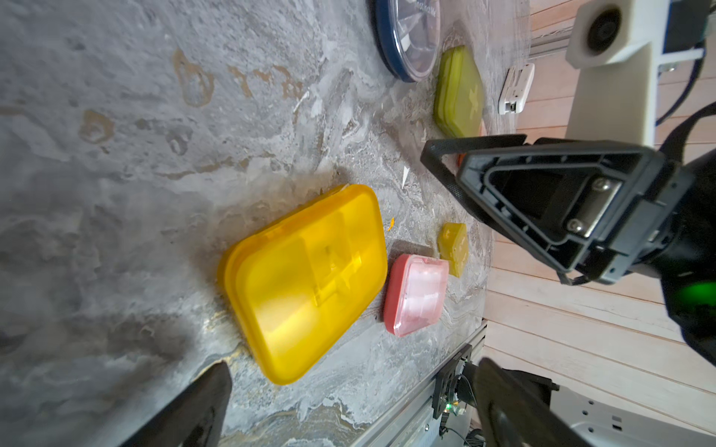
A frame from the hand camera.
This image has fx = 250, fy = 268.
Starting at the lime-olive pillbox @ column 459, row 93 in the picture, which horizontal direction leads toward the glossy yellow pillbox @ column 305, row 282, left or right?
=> Left.
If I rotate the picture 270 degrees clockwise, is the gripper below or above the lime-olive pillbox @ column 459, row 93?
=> Below.
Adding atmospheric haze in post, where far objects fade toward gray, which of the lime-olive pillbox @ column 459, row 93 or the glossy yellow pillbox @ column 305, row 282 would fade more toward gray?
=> The lime-olive pillbox.
